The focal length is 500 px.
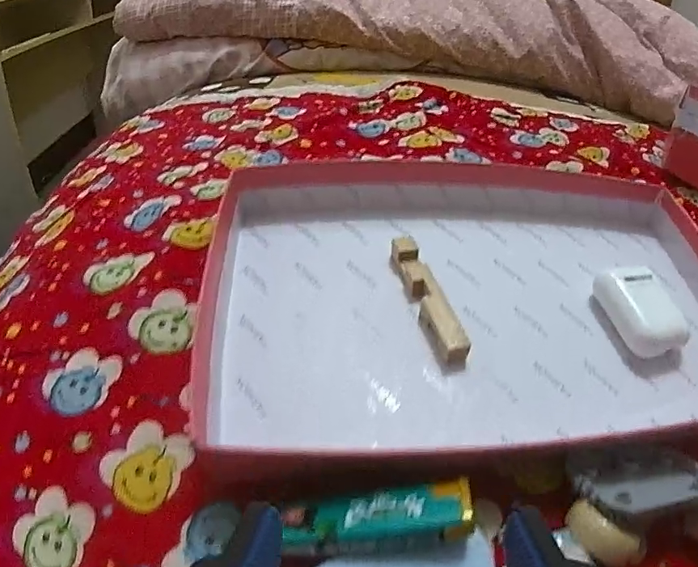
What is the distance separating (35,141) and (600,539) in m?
1.98

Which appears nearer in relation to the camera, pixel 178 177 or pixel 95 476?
pixel 95 476

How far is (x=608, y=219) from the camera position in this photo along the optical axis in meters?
0.30

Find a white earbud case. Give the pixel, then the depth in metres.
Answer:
[640, 313], 0.215 metres

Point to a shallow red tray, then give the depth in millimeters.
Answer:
[217,287], 222 millimeters

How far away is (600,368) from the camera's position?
21.5 centimetres

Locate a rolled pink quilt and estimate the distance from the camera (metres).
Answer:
[410, 9], 0.667 metres

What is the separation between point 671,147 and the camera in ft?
1.30

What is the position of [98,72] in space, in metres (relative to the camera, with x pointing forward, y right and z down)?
(1.801, -1.063, -0.952)

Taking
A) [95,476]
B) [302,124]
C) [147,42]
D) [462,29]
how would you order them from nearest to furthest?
1. [95,476]
2. [302,124]
3. [462,29]
4. [147,42]

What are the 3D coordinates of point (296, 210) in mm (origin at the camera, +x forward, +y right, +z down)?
(290, -31, -43)

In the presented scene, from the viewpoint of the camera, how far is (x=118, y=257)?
273 mm

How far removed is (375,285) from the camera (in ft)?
0.82

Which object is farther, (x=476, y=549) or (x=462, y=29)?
(x=462, y=29)

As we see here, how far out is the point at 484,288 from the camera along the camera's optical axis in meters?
0.25

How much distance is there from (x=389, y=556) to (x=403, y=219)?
19.3 cm

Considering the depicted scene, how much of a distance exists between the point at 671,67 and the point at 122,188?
80.3cm

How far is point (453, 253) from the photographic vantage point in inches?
10.60

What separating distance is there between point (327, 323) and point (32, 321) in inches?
6.48

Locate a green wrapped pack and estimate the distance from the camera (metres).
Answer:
(377, 519), 0.147 metres

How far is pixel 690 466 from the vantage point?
166 millimetres
